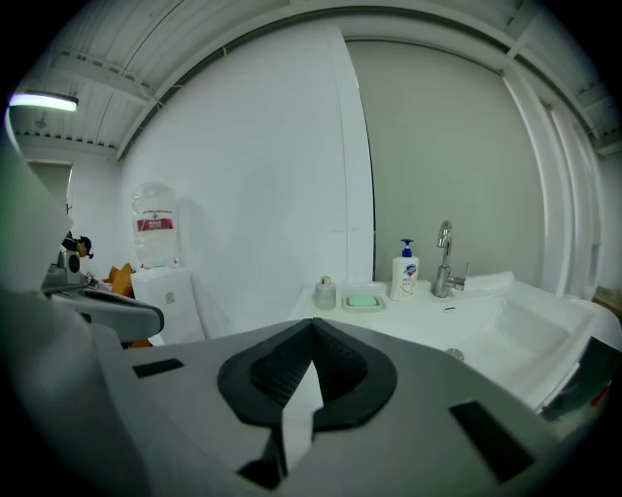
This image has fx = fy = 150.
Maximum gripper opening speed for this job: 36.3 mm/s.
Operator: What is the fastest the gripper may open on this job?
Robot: 36.3 mm/s
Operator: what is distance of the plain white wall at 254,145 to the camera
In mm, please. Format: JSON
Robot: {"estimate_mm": 581}
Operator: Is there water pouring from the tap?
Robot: No, no water is coming out of the tap.
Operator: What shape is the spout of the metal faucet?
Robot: Curved, like an upside-down hook
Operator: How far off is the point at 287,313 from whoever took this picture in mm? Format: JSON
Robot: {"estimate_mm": 623}
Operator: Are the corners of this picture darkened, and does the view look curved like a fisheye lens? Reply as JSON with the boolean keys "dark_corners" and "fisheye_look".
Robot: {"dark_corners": true, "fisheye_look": true}
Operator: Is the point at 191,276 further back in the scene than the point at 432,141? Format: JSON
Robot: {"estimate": true}
